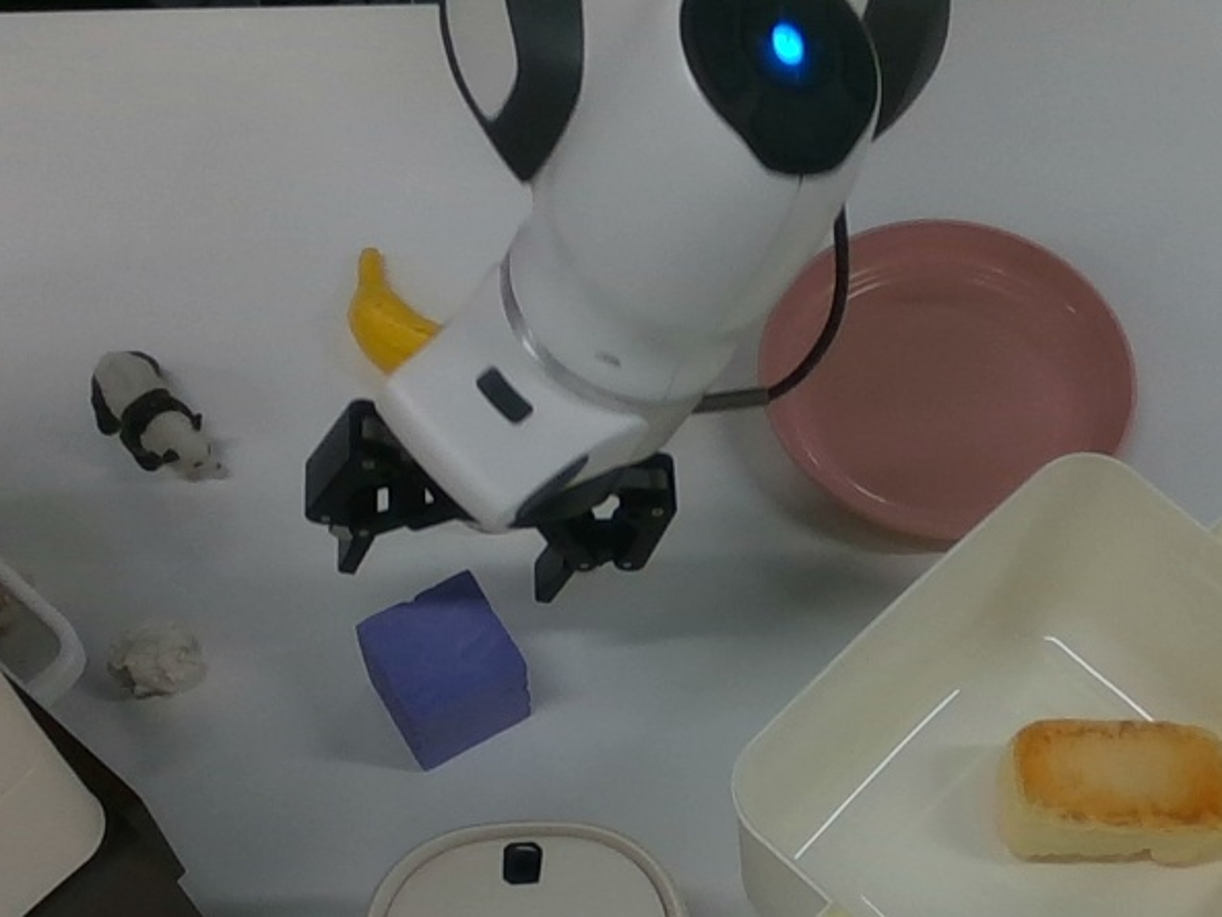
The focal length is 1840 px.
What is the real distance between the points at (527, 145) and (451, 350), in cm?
7.4
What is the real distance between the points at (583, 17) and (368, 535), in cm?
27.0
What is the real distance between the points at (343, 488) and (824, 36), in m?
0.285
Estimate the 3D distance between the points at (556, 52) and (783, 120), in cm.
8.5
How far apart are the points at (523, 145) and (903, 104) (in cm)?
14.7
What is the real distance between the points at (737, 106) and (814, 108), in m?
0.025
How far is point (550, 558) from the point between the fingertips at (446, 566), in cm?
4.7
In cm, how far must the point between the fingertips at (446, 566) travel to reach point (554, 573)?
4.9
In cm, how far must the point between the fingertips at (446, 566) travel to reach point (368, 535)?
6.2
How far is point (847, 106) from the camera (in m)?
0.550
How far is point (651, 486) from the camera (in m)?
0.769
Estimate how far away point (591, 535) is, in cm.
80.9
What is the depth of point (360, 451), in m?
0.720
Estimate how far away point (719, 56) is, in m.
0.532
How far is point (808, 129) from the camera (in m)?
0.542
